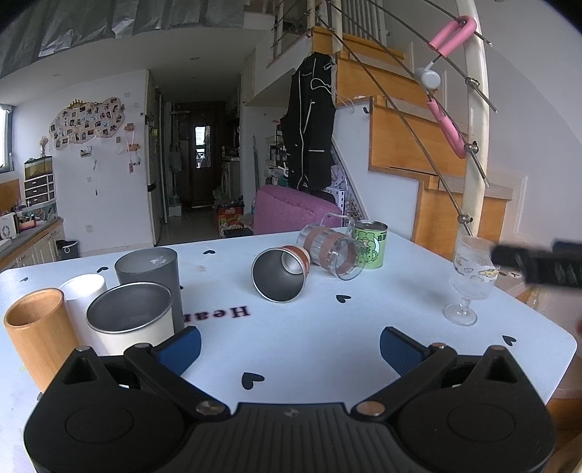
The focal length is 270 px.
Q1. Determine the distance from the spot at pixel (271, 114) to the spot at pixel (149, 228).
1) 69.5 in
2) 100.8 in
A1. 1

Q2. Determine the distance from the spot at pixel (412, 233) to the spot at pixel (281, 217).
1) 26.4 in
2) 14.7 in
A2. 1

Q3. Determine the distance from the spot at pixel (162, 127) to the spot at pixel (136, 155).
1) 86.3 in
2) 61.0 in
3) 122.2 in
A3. 2

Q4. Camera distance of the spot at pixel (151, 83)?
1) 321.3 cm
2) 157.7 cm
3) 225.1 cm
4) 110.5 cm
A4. 3

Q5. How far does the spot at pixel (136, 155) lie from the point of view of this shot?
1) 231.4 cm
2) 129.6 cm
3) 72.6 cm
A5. 1

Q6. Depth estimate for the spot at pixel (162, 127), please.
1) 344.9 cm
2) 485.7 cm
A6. 1

